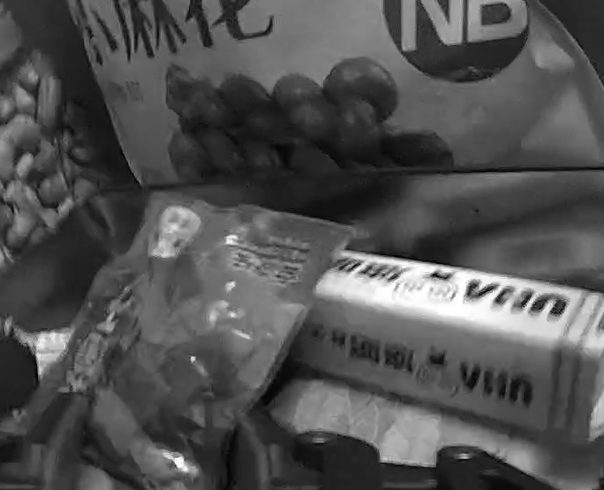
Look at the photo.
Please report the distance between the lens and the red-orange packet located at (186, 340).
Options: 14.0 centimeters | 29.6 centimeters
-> 14.0 centimeters
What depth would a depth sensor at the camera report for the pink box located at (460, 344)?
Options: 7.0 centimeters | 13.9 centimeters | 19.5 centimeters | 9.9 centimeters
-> 13.9 centimeters
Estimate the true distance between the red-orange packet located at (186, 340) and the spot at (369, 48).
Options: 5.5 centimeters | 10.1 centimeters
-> 10.1 centimeters
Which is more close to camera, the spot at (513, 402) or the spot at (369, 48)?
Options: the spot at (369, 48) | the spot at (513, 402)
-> the spot at (513, 402)
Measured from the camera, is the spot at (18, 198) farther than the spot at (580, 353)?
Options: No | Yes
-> Yes
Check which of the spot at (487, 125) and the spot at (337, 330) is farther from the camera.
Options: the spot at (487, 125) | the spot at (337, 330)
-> the spot at (487, 125)
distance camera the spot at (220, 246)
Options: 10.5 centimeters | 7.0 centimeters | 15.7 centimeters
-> 15.7 centimeters
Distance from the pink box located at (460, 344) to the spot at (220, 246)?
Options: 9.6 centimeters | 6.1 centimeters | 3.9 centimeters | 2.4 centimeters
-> 6.1 centimeters
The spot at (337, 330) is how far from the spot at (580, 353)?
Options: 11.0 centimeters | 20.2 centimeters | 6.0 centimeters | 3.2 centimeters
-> 6.0 centimeters
